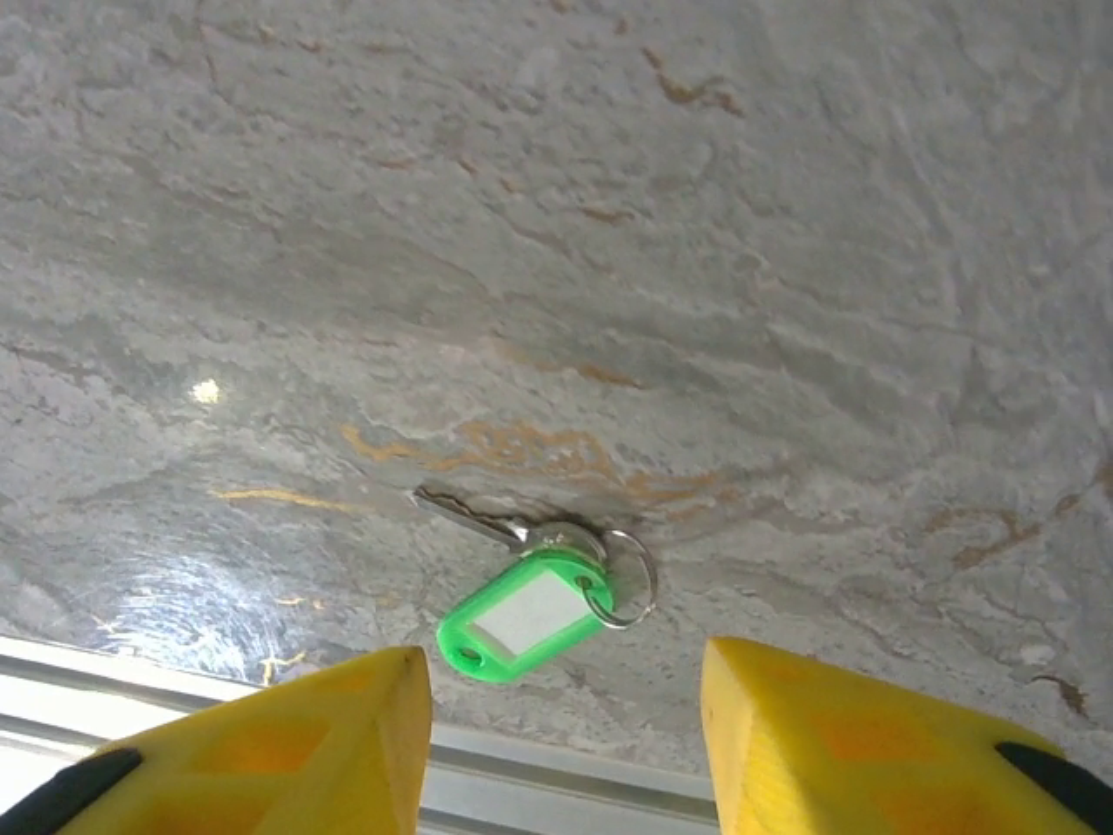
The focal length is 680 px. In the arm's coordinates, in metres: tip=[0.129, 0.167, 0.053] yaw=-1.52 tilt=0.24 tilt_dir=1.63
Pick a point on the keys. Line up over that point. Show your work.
Keys: at (522, 621)
Spot straight below the gripper: (618, 505)
Error right in the image ≈ -0.021 m
Error up in the image ≈ -0.032 m
Image right, in the arm's axes = (cos(yaw), sin(yaw)) = (cos(-1.52), sin(-1.52)) = (0.051, -0.999)
Image up, in the arm's axes = (-sin(yaw), cos(yaw)) = (0.999, 0.051)
Move = error right × image right + error up × image up = -0.021 × (0.051, -0.999) + (-0.032) × (0.999, 0.051) = (-0.033, 0.019) m
New position = tip + move = (0.129, 0.167) + (-0.033, 0.019) = (0.096, 0.186) m
Length of the move = √((-0.033)² + 0.019²) = 0.038 m
Already lined up (within 0.02 m)? 0.038 ≥ 0.02, so no
